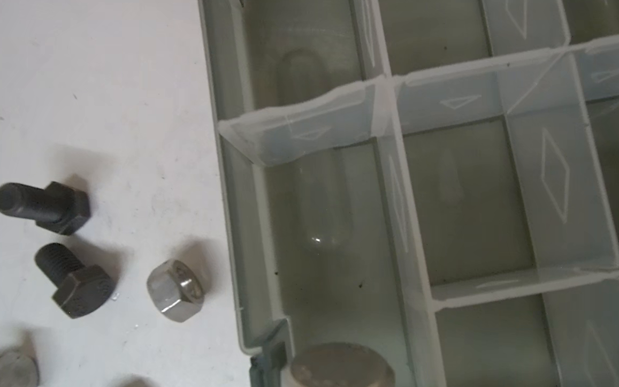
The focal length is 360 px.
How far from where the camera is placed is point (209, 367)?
0.171 meters

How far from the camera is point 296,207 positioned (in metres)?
0.178

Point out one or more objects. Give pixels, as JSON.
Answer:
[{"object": "silver bolt", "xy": [338, 384]}]

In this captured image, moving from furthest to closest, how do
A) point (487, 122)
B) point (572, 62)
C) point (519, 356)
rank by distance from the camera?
1. point (487, 122)
2. point (519, 356)
3. point (572, 62)

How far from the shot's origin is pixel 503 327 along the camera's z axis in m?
0.157

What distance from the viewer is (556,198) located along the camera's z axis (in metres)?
0.137

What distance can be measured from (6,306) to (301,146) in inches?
6.52

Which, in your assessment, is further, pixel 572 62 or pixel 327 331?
pixel 327 331

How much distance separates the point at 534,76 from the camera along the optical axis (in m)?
0.135

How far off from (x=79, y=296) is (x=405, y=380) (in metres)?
0.151

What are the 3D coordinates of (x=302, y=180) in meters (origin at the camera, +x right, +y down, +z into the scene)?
(-0.002, -0.005, 0.179)

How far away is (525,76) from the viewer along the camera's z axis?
0.440 feet

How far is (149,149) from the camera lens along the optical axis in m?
0.194

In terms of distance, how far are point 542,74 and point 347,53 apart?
9.1 cm

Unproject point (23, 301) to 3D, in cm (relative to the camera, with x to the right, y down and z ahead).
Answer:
(-14.1, 5.2, 18.8)

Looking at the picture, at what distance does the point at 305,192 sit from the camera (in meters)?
0.178

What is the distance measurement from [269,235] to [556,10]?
141 millimetres
